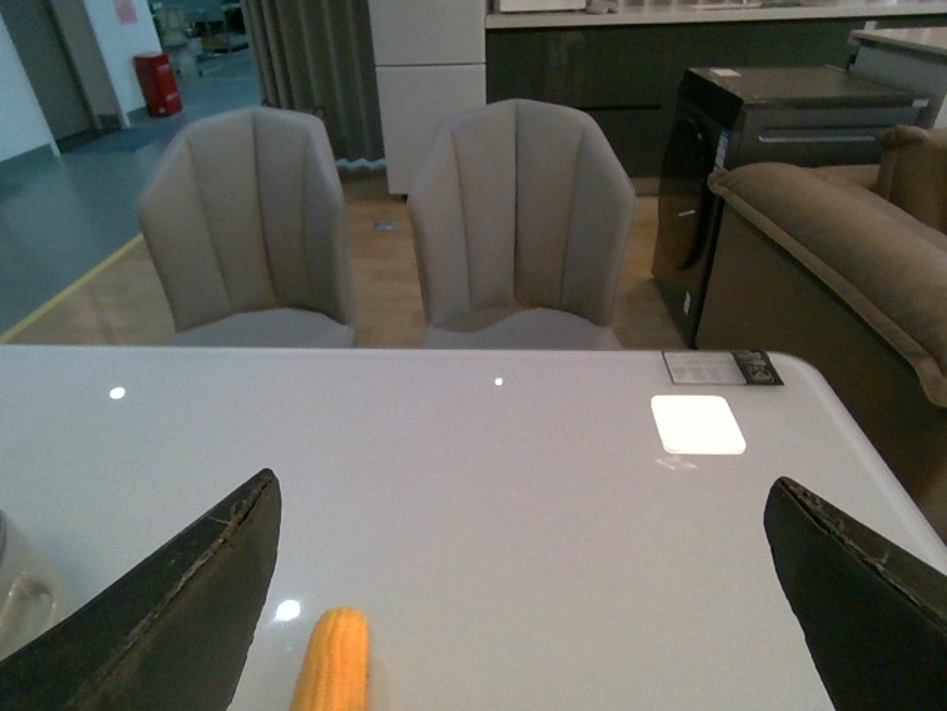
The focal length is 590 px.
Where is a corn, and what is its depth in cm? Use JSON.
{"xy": [333, 677], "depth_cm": 37.0}
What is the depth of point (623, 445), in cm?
64.7
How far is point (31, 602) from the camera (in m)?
0.36
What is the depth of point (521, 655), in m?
0.44
